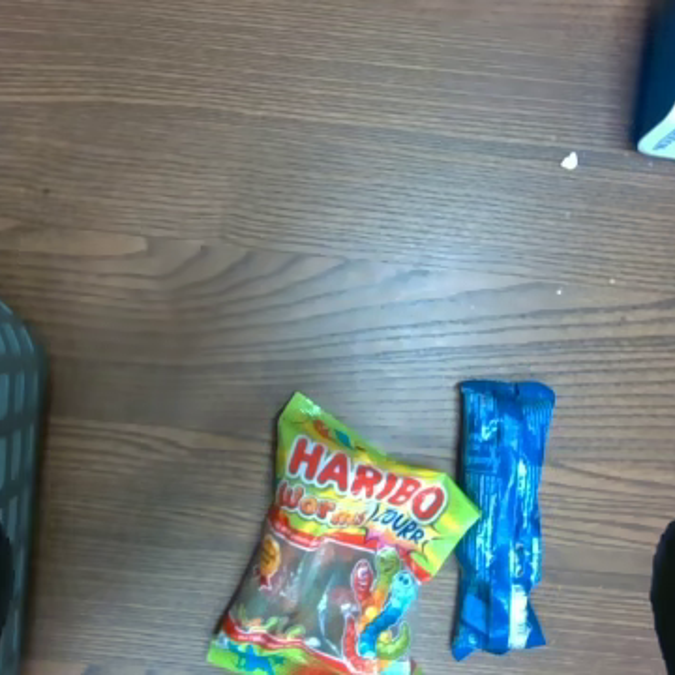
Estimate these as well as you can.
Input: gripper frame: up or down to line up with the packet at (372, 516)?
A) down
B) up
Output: A) down
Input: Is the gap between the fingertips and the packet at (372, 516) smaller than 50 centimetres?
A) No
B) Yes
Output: B) Yes
